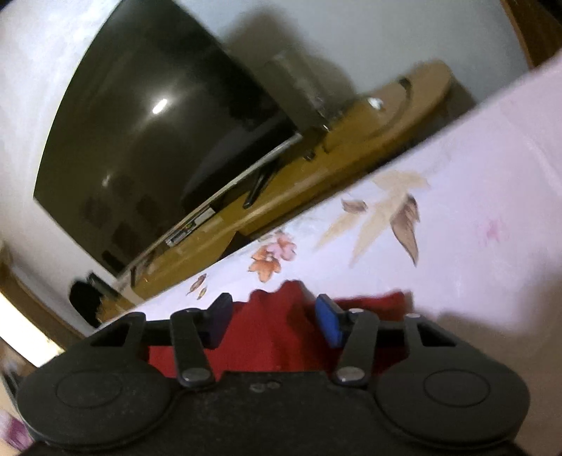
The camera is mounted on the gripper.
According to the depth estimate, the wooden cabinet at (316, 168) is 59 cm from the camera.
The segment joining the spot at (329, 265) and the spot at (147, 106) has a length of 72 cm.
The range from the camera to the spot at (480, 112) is 19 cm.
